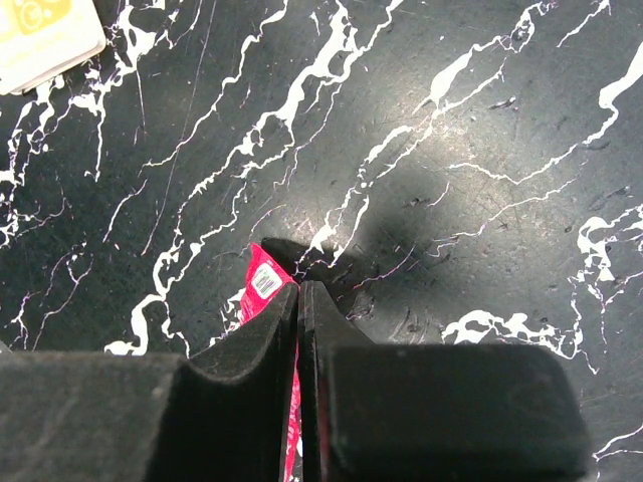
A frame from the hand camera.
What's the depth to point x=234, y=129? 0.219 metres, roughly.
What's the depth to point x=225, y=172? 0.225 metres, roughly.
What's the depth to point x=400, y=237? 0.206 metres, roughly.
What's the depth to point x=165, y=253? 0.244 metres, roughly.
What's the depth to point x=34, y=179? 0.261 metres, roughly.
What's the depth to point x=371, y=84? 0.197 metres, roughly.
